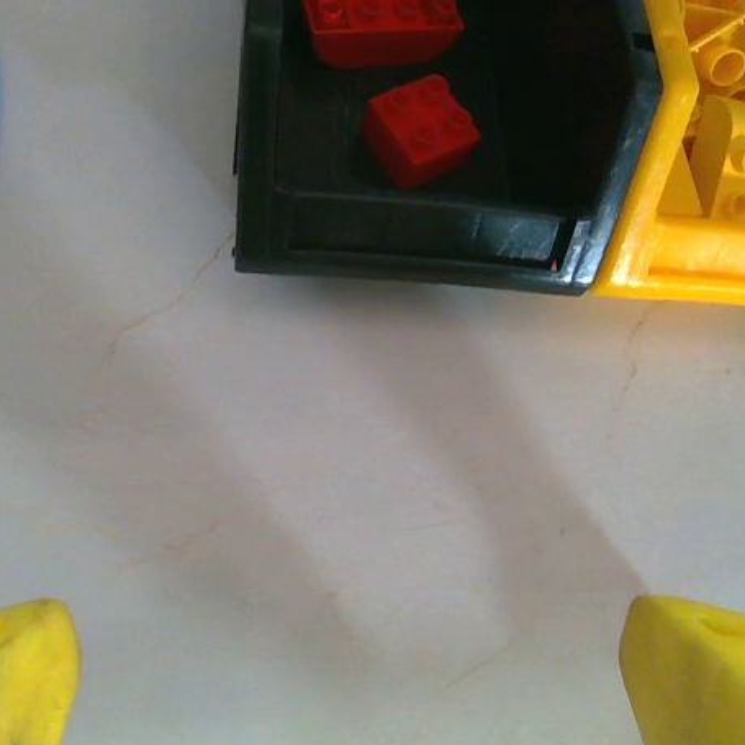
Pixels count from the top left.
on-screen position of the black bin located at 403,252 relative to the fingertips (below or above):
above
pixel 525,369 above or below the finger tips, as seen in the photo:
above
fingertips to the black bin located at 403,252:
1.8 cm right, then 2.3 cm up, then 13.4 cm forward
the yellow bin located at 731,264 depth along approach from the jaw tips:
15.2 cm
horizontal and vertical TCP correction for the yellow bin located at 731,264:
13.4 cm right, then 1.6 cm up
